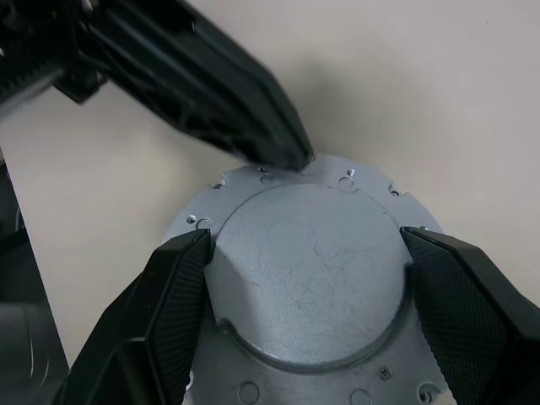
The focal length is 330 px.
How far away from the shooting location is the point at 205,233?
9.4 centimetres

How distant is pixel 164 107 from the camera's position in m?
0.09

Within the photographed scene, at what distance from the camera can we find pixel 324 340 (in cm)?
8.0

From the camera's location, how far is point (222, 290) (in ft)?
0.28

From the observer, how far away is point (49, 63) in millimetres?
90

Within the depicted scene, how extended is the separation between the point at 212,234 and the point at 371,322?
0.161 ft

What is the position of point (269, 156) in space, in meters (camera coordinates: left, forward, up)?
(-0.001, 0.102, 0.015)

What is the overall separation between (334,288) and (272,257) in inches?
0.71

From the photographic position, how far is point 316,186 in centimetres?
10.2

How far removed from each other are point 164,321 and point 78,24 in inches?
3.09

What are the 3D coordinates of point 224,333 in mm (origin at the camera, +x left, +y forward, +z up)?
(10, 83, -32)

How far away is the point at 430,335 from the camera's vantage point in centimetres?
7.9

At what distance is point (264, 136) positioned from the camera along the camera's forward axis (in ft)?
0.31

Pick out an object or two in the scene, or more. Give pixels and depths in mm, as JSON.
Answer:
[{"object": "lid", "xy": [308, 271], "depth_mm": 89}]

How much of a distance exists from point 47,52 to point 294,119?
7.0cm
